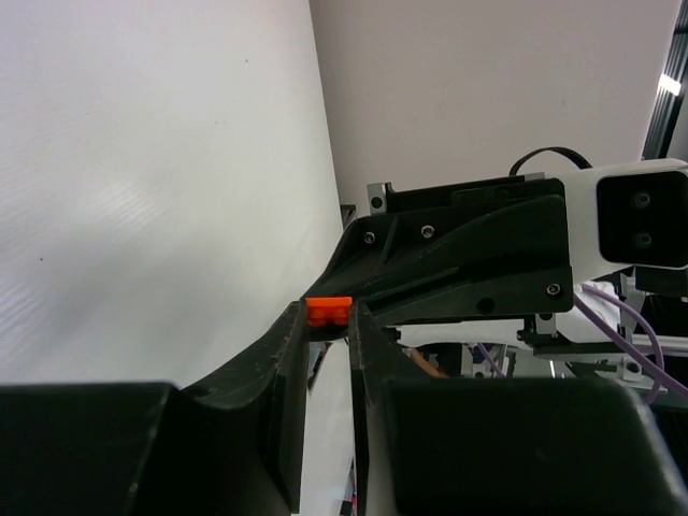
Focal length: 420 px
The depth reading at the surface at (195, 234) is 40.7 cm.
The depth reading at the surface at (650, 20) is 64.6 cm.
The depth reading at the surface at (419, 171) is 86.4 cm.
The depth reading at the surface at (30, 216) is 25.2 cm.
